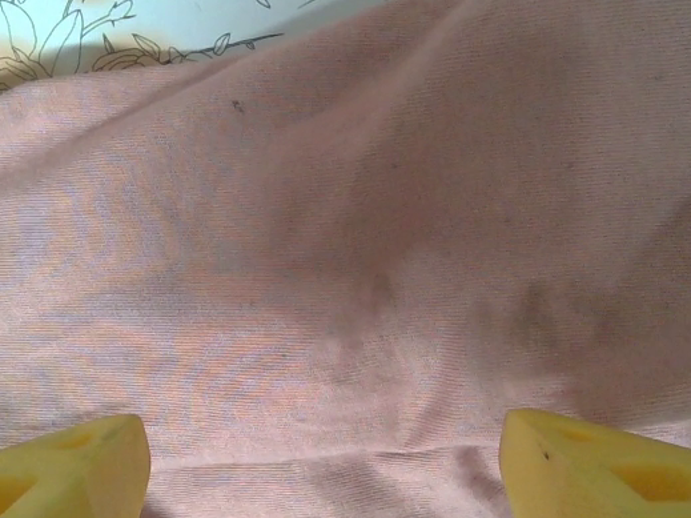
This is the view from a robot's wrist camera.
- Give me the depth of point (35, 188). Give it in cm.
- Depth: 14.2 cm.
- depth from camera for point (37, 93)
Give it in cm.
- Somewhere near 13.7 cm.
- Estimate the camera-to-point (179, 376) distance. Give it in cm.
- Somewhere near 13.6 cm.
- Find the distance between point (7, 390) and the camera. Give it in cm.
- 15.2 cm.
